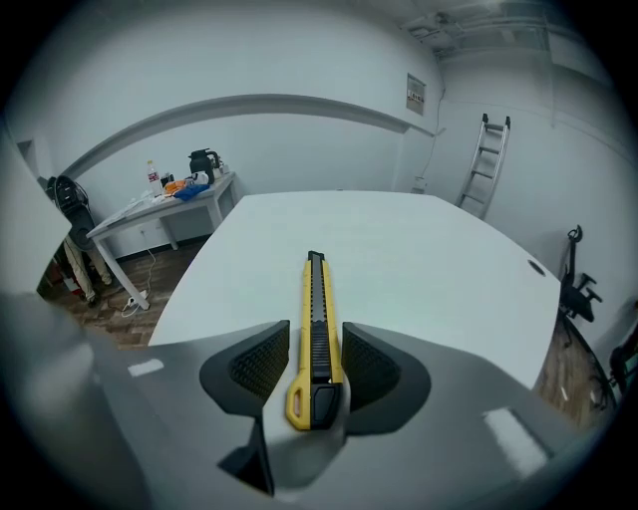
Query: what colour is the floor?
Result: dark brown
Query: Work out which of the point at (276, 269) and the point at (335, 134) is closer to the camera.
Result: The point at (276, 269)
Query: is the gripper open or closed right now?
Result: it's partly open, with a gap between its two fingers.
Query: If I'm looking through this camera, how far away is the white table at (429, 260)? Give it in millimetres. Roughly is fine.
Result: About 198 mm
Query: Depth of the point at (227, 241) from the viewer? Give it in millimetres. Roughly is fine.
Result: About 224 mm
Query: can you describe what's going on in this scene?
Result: a gripper with black fingers is over a big white table, with a yellow and black utility knife lined up between the fingers. behind it is a plain white-walled room with a cluttered side table on the left and a ladder leaning on the wall to the right. there's also a black chair partly visible on the right side.
